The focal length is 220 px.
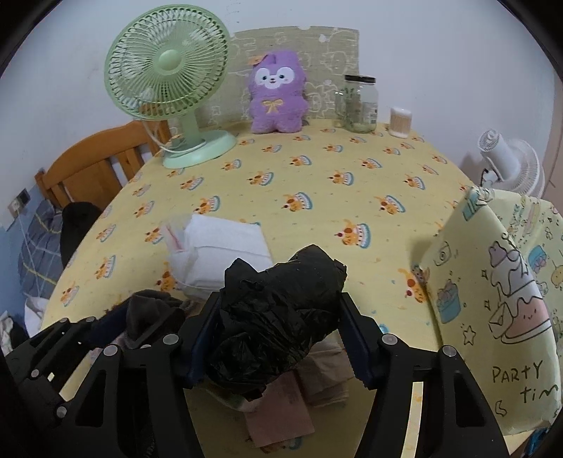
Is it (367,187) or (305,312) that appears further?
(367,187)

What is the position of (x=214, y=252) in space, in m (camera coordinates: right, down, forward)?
(-0.046, 0.007, 0.150)

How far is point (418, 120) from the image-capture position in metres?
0.477

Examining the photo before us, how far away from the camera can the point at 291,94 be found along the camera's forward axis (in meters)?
0.399

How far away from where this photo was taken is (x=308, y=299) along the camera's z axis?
10.3cm

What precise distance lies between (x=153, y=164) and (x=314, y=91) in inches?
17.47

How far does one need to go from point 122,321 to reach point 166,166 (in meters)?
0.377

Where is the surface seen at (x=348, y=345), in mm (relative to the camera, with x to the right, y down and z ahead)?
(31, 47, 87)

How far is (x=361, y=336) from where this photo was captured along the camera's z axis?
0.078 meters

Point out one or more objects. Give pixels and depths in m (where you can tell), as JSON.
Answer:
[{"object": "white folded tissue pack", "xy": [218, 242], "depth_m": 0.159}, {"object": "yellow patterned box", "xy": [492, 302]}, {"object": "crumpled black plastic bag", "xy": [278, 317], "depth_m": 0.095}]

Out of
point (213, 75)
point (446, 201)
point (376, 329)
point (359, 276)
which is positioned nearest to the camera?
point (376, 329)

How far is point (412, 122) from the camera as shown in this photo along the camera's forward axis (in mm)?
487

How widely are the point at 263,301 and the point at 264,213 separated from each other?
164 mm

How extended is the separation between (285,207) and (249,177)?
0.326 feet

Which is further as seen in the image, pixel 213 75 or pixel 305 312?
pixel 213 75

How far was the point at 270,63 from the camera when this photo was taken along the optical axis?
381 millimetres

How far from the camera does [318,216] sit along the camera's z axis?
239 millimetres

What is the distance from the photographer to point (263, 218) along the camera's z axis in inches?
9.64
